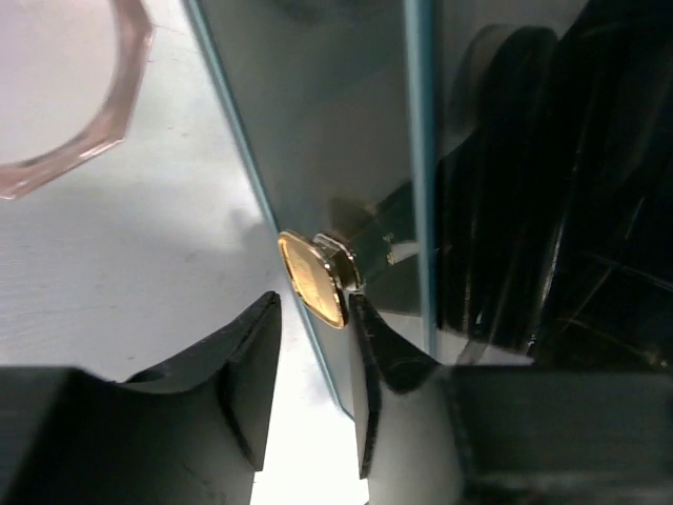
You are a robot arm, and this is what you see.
After mirroring the image top-to-bottom, which would appear higher, the gold knob at 311,279 or the pinkish jar at 47,95?
A) the pinkish jar
B) the gold knob
B
Nudging the pinkish jar at 47,95 sideways with fingers on its right side in the camera's view: away from the gripper or toward the gripper?
A) toward the gripper
B) away from the gripper
B
If this image were a map with north pointing down, which of the pinkish jar at 47,95 or the gold knob at 311,279 would lie further north?
A) the pinkish jar
B) the gold knob
B
To pan the camera from the pinkish jar at 47,95 toward the gold knob at 311,279, which way should it not turn, right or left?
A) right
B) left
B
